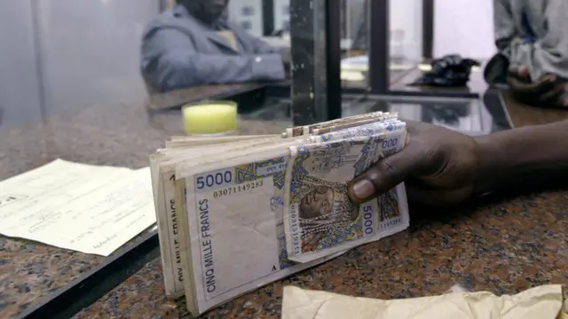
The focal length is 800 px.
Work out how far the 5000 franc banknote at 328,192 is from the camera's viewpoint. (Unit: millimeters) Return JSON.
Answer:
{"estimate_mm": 510}
